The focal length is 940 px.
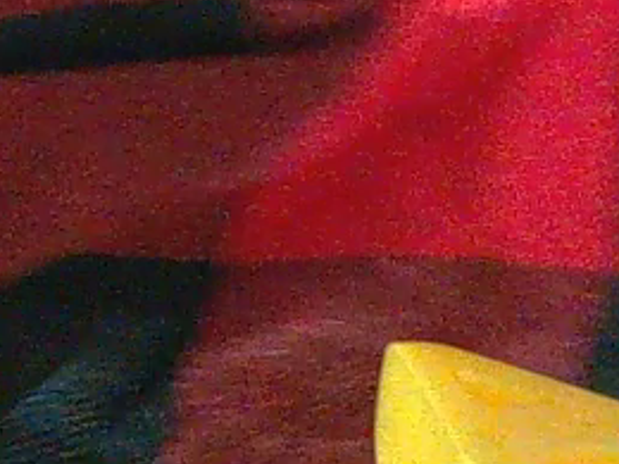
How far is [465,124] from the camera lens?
102 millimetres

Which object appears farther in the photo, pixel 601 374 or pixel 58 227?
pixel 601 374

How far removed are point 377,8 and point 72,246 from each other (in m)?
0.039

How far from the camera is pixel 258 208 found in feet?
0.320

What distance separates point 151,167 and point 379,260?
2.8cm

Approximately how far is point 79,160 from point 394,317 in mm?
38

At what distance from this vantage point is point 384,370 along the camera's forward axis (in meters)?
0.098

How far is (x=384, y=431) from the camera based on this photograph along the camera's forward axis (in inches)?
3.91

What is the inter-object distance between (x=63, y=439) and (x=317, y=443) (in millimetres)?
27

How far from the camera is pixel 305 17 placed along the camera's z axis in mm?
94

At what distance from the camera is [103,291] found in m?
0.094

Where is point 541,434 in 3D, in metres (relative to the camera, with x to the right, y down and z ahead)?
(0.018, 0.015, 0.078)

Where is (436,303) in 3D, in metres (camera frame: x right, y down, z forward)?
(0.013, 0.007, 0.104)

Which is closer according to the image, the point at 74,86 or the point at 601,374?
the point at 74,86

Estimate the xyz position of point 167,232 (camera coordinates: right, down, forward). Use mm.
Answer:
(-14, 0, 94)

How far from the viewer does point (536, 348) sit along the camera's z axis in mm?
107

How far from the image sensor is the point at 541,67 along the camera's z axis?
0.101m

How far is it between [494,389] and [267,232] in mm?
28

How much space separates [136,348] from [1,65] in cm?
3.2

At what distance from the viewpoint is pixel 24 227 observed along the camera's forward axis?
8.5 cm
